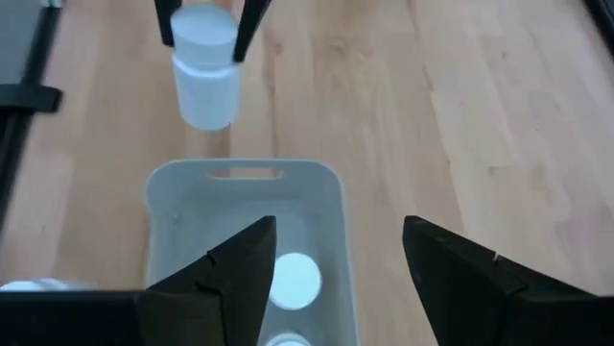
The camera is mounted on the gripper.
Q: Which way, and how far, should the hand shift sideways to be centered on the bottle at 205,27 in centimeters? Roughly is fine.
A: left 7
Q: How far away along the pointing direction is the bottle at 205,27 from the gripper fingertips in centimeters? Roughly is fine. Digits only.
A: 9
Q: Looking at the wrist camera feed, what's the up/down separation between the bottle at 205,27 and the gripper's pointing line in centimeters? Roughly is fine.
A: up 7
